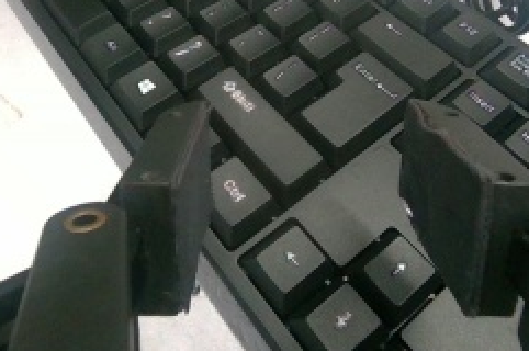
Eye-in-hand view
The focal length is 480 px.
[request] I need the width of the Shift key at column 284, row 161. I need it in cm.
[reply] about 1.8 cm
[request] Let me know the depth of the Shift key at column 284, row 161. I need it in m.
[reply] about 0.138 m
